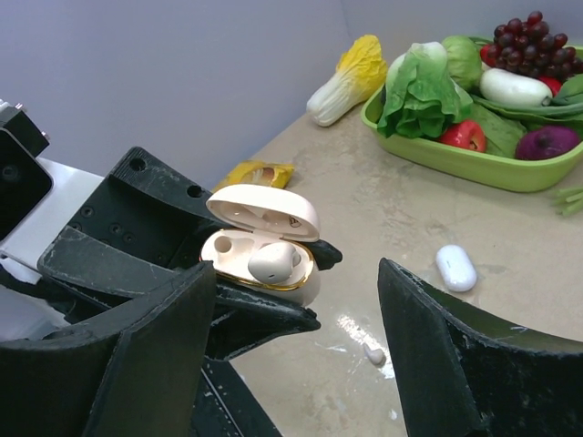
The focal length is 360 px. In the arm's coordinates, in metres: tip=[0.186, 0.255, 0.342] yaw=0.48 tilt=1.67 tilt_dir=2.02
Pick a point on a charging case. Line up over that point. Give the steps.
Charging case: pixel (266, 214)
Where the gripper would land: (295, 267)
Offset right in the image ≈ -0.007 m
Offset up in the image ≈ 0.017 m
Image right, in the arm's axes = (cos(yaw), sin(yaw)) = (cos(0.48), sin(0.48)) = (0.887, 0.462)
Image up, in the arm's axes = (-sin(yaw), cos(yaw)) = (-0.462, 0.887)
Move = offset right · image right + offset up · image up = -0.007 · (0.887, 0.462) + 0.017 · (-0.462, 0.887) = (-0.014, 0.012) m
Target = tip + move = (0.186, 0.255) + (-0.014, 0.012) = (0.172, 0.267) m
Length of the move = √((-0.014)² + 0.012²) = 0.018 m
Lined up before moving (within 0.02 m)? 0.018 < 0.02, so yes
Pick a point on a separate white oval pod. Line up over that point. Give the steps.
Separate white oval pod: pixel (454, 263)
Where the gripper would land: (295, 267)
Offset right in the image ≈ 0.100 m
Offset up in the image ≈ 0.196 m
Image right, in the arm's axes = (cos(yaw), sin(yaw)) = (cos(0.48), sin(0.48)) = (0.887, 0.462)
Image up, in the arm's axes = (-sin(yaw), cos(yaw)) = (-0.462, 0.887)
Move = offset right · image right + offset up · image up = 0.100 · (0.887, 0.462) + 0.196 · (-0.462, 0.887) = (-0.002, 0.220) m
Target = tip + move = (0.186, 0.255) + (-0.002, 0.220) = (0.184, 0.475) m
Length of the move = √((-0.002)² + 0.220²) = 0.220 m
Lined up before moving (within 0.02 m)? 0.220 ≥ 0.02, so no
